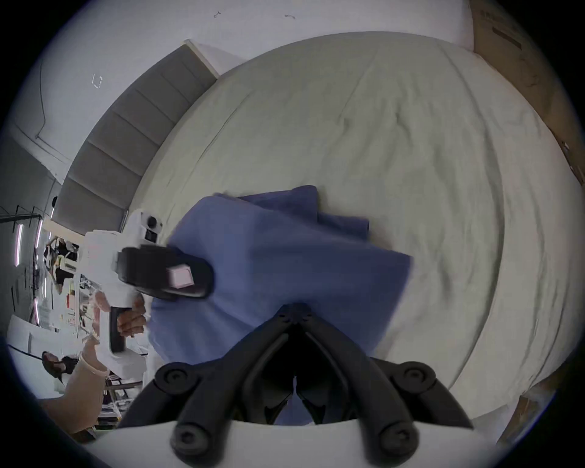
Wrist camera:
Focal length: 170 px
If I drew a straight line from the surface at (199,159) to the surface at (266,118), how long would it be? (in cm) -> 16.1
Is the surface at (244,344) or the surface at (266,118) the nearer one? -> surface at (244,344)
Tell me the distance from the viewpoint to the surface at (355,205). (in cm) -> 14.9
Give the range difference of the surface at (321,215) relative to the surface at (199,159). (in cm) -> -14.6
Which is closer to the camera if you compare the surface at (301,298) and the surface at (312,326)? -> surface at (312,326)
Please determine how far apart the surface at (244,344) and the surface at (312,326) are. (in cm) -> 3.3
